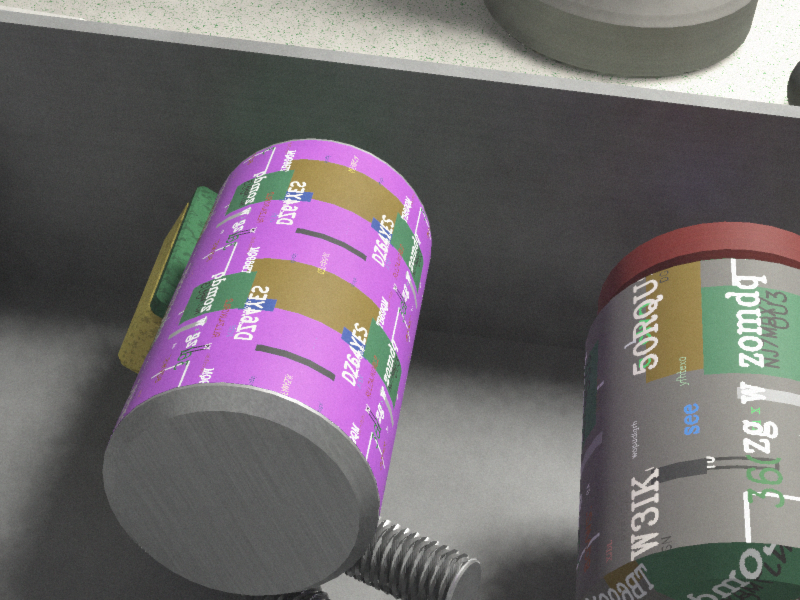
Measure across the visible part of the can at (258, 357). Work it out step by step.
True size: about 6.4 cm
Edges: (164, 315), (398, 419)
Size in the image = sqrt((398 - 164)^2 + (419 - 315)^2) = 256 px
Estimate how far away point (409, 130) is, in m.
0.491
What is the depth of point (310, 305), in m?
0.348
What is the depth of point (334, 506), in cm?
33.1
